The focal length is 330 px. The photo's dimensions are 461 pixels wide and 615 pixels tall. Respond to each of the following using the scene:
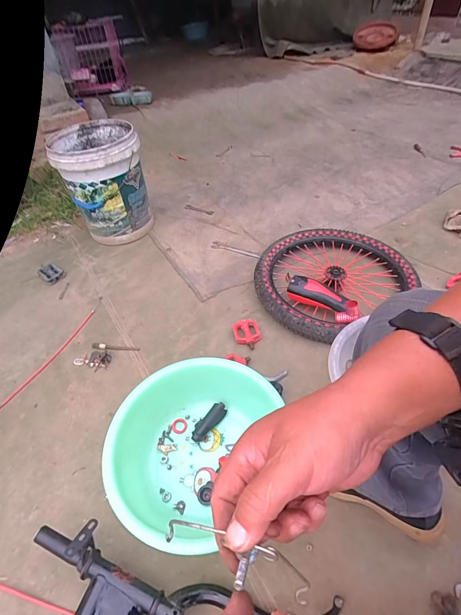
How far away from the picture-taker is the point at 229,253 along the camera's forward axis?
1257mm

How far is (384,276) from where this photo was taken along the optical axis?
1.021m

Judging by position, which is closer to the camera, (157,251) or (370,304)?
(370,304)

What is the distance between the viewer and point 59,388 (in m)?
0.866

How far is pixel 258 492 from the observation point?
19.6cm

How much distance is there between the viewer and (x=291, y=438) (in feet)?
0.683

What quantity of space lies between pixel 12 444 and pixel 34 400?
0.112 metres

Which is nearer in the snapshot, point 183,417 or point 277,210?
point 183,417

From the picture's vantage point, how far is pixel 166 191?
1619 mm

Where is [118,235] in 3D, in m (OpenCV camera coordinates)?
(-0.432, -0.279, 1.282)

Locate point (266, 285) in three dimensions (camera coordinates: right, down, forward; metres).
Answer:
(0.111, -0.066, 1.016)

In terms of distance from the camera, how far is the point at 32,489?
69.2 centimetres

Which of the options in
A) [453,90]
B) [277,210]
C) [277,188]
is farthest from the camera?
[453,90]

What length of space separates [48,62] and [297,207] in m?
1.291

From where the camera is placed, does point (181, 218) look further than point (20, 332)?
Yes

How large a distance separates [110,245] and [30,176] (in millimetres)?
782

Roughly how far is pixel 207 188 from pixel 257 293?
0.821m

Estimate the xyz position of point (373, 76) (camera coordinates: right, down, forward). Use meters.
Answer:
(0.944, -1.527, 2.197)

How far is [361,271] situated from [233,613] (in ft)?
3.233

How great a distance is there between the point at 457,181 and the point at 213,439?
1.391m

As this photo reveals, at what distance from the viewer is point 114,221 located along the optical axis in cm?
123.6

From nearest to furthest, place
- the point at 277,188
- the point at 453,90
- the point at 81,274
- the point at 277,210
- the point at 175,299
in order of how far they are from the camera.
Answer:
the point at 175,299 → the point at 81,274 → the point at 277,210 → the point at 277,188 → the point at 453,90

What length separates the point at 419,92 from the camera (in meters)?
1.864
